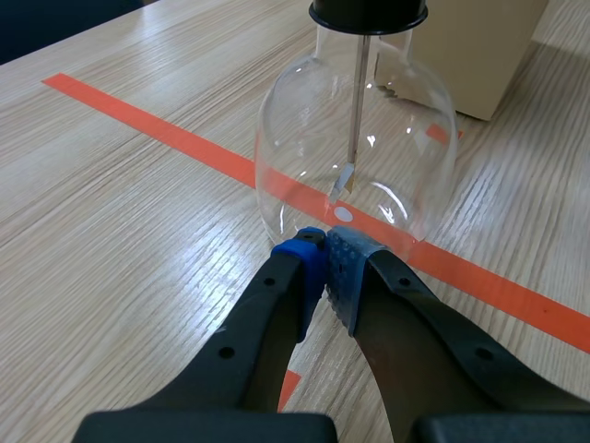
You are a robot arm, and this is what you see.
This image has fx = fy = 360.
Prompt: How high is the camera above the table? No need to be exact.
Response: 16 cm

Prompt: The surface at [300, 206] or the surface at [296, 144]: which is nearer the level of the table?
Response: The surface at [300, 206]

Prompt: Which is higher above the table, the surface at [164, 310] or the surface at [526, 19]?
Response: The surface at [526, 19]

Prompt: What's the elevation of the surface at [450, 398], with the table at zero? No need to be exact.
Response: 8 cm

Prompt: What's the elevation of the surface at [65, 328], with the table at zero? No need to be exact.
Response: 0 cm

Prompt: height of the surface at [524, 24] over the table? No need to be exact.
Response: 7 cm

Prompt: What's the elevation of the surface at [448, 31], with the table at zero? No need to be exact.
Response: 6 cm

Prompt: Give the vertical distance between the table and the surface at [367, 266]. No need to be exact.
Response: 6 cm

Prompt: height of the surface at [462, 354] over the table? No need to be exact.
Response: 9 cm

